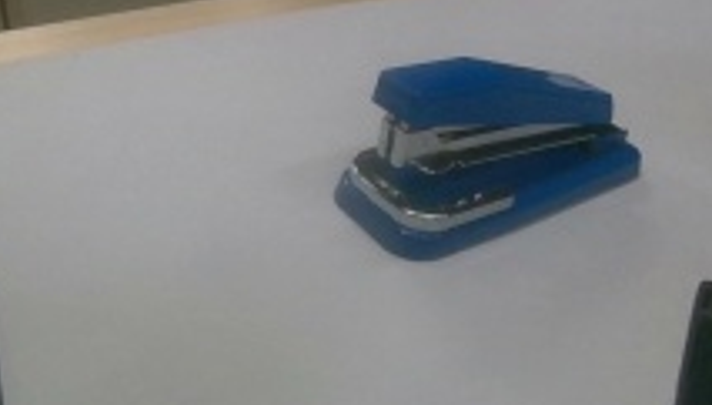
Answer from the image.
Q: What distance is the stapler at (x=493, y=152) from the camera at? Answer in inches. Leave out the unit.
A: 11.5
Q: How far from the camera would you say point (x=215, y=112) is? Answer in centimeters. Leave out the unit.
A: 35.3
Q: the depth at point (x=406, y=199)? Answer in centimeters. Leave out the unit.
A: 27.6
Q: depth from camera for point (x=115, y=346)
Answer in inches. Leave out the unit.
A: 8.6
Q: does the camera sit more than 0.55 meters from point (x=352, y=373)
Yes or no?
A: No.
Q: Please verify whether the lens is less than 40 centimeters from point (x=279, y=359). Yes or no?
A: Yes.
